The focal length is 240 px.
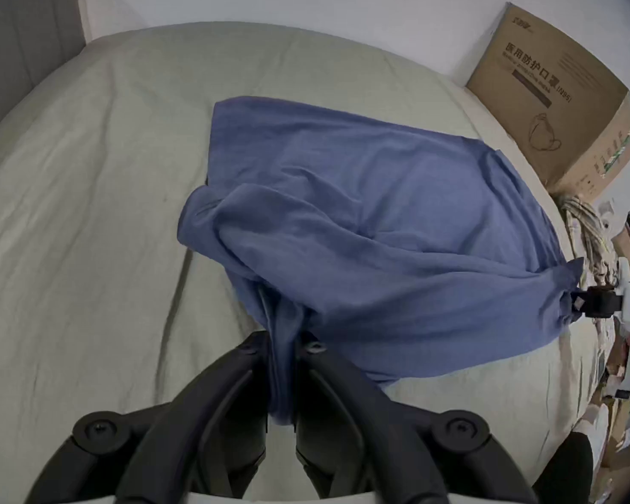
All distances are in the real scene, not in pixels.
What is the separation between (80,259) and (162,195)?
0.308 feet

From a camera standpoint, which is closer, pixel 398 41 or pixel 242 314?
pixel 242 314

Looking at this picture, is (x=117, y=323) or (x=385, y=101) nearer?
(x=117, y=323)

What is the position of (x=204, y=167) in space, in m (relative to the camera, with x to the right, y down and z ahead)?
(-0.106, -0.081, 0.208)

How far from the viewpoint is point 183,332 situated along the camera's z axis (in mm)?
143

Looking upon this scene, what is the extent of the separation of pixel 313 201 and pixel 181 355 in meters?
0.16

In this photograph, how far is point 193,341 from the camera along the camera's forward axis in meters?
0.14

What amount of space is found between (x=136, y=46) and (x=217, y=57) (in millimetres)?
272

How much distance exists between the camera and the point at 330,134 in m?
0.27

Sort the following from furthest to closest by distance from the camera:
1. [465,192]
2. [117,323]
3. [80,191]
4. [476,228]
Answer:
[465,192] > [476,228] > [80,191] > [117,323]

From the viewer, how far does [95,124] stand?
0.641 ft

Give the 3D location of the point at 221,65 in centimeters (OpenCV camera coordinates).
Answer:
(-15.3, -32.7, 31.8)

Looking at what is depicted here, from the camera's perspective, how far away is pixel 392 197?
0.786 feet

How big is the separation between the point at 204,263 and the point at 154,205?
0.07 metres

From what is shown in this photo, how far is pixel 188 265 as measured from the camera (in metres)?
0.16

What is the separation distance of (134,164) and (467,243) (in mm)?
359

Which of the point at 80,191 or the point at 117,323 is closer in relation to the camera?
the point at 117,323

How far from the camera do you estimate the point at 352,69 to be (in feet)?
1.42

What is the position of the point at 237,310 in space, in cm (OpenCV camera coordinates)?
(-5.3, 4.2, 16.1)

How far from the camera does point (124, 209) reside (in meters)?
0.17

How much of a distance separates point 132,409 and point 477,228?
36.8 cm

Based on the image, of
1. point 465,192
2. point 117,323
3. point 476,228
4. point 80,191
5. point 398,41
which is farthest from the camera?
point 398,41

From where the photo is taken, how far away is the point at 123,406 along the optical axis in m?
0.11
